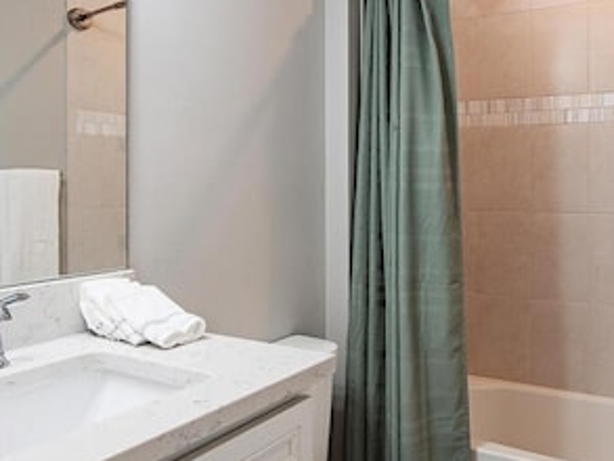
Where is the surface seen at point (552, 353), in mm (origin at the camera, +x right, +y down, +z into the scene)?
(984, 484, 2303)

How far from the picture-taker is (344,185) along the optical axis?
1925 millimetres

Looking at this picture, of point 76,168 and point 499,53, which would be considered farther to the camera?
point 499,53

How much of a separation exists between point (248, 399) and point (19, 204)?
0.64 m

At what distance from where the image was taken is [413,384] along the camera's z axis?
176cm

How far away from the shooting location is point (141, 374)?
1091mm

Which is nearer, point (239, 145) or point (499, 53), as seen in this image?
point (239, 145)

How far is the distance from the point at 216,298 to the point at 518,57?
1.59 metres

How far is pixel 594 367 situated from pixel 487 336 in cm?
44

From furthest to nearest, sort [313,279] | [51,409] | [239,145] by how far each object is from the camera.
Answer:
[313,279], [239,145], [51,409]

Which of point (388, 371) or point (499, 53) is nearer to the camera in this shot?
point (388, 371)

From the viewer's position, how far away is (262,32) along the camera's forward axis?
5.53 ft

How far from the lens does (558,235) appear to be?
226 cm

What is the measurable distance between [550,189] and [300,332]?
1158mm

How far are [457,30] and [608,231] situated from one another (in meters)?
1.07

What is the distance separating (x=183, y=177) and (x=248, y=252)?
0.30 m

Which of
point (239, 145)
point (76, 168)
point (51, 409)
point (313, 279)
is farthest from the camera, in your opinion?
point (313, 279)

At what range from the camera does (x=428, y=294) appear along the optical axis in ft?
5.85

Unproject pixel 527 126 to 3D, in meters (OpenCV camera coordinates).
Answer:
(0.91, -0.43, 2.31)

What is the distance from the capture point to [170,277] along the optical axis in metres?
1.48

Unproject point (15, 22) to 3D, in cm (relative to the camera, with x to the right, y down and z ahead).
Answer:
(-55, -40, 119)

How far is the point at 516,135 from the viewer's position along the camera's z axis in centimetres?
234

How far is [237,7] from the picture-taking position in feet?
5.26
